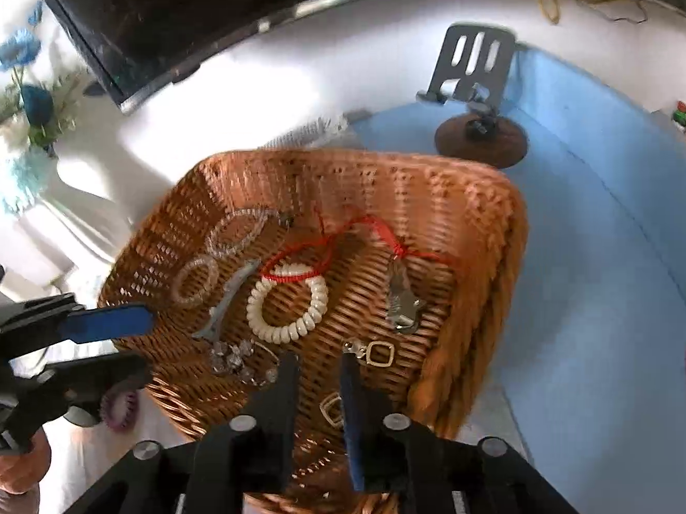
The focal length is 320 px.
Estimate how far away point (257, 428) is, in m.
0.076
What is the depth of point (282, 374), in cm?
10.4
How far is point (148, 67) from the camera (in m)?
0.183
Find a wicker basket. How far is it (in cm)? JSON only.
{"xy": [464, 212], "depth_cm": 16.2}
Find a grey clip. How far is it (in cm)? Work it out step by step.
Pixel: (210, 332)
Opposite edges: (204, 339), (256, 259)
Size in the image = √((256 - 204)² + (339 - 259)²) = 95 px
Physical size ≈ 6.9 cm
Depth = focal length · physical size / size in the image = 320 · 6.9 / 95 = 23.2 cm
